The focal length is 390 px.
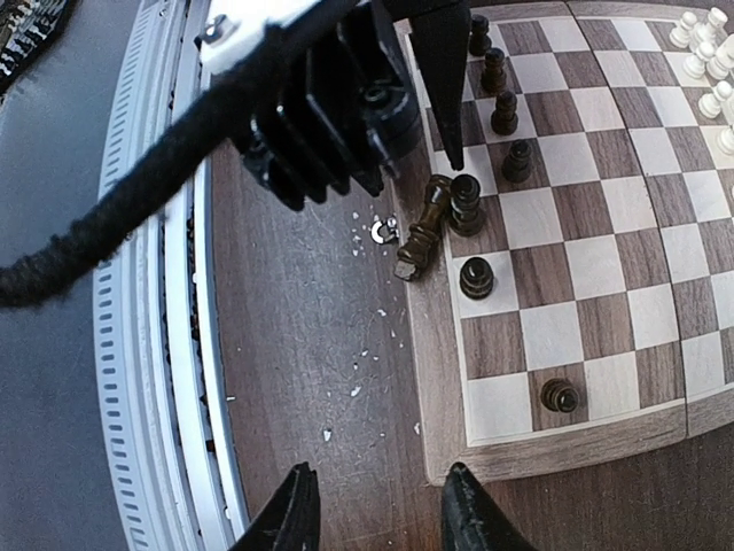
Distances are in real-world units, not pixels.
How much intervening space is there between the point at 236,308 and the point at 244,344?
25 millimetres

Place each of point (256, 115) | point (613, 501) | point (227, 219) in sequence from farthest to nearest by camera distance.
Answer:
point (227, 219) > point (613, 501) > point (256, 115)

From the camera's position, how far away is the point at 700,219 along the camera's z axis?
16.5 centimetres

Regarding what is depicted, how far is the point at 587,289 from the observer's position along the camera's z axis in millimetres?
175

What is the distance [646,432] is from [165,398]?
0.302 m

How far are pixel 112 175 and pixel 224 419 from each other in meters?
0.240

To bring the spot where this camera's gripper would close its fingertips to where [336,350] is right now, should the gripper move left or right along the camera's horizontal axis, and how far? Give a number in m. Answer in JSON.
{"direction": "left", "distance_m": 0.023}

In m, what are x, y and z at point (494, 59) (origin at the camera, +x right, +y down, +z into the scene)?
(0.066, -0.116, 0.184)

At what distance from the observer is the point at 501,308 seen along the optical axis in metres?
0.184

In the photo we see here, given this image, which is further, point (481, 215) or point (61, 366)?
point (61, 366)

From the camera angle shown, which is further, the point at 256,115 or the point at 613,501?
the point at 613,501

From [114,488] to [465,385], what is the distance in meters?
0.291

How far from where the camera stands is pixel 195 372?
243 millimetres

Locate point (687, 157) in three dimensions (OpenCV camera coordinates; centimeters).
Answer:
(18.7, -6.8, 17.2)

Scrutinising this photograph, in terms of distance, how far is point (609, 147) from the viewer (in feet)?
0.604

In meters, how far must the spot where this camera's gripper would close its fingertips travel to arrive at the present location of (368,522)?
0.143

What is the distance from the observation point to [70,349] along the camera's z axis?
27.0cm

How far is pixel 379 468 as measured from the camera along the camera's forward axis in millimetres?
205

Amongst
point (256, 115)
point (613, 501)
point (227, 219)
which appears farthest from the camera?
point (227, 219)

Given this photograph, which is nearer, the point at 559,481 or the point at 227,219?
the point at 559,481

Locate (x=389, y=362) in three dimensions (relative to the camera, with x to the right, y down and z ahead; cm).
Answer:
(0.9, 5.0, 21.6)

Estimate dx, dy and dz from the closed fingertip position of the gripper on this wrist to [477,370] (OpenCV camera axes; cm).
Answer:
(4.9, -0.7, 8.9)

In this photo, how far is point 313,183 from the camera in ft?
0.225

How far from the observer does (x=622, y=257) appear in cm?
17.3

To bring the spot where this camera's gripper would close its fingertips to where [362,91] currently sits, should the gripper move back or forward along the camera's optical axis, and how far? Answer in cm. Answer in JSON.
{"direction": "back", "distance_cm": 3.7}

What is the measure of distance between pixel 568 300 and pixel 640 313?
1.64 inches

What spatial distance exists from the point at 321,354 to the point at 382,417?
0.051 meters
